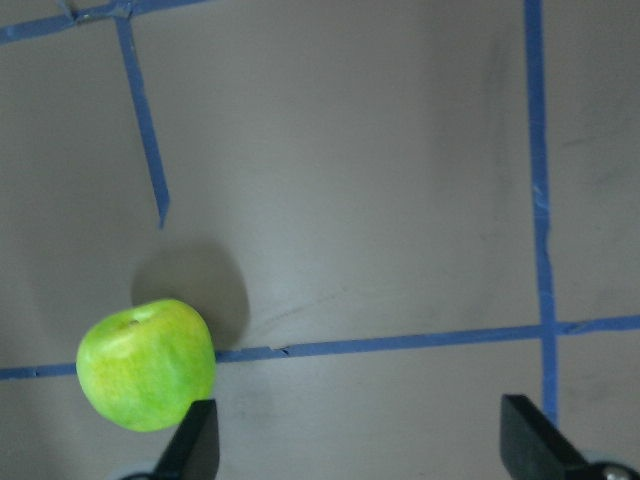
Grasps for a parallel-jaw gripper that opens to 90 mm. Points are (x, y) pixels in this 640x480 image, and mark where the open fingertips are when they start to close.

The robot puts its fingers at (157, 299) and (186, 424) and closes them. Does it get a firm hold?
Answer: Yes

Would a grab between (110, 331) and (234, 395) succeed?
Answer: No

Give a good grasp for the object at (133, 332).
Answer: [[91, 313], [200, 405]]

